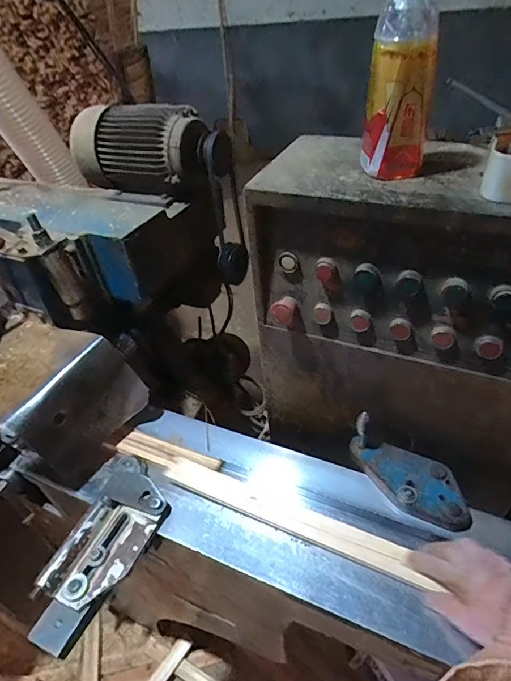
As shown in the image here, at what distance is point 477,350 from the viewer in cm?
53.2

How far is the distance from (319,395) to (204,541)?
0.294 metres

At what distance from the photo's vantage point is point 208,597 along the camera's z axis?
79.1 centimetres

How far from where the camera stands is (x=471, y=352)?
542 millimetres

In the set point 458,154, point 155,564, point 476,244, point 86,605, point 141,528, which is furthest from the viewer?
point 155,564

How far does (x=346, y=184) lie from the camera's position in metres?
0.513

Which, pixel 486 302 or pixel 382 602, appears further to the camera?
pixel 382 602

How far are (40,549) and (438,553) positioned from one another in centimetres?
81.8

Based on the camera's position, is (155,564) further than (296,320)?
Yes

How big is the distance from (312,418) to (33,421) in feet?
1.512

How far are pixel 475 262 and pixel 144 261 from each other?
30.59 inches

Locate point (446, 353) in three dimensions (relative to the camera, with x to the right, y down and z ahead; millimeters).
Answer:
(253, 17, 560)

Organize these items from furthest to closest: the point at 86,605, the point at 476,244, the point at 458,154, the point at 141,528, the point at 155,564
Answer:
the point at 155,564, the point at 141,528, the point at 86,605, the point at 458,154, the point at 476,244

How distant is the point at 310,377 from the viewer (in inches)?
28.49

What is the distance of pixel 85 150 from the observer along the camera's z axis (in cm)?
87.0

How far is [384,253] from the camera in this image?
518 mm

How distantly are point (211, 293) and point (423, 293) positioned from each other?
26.21 inches

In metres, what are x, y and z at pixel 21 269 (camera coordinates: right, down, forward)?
(-0.402, -0.123, 0.734)

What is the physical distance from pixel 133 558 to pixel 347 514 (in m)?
0.325

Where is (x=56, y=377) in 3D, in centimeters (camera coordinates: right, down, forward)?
(-31.7, 5.8, 68.7)

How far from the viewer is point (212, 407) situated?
1192mm

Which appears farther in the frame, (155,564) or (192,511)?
(155,564)

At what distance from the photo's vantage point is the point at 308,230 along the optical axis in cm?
54.6
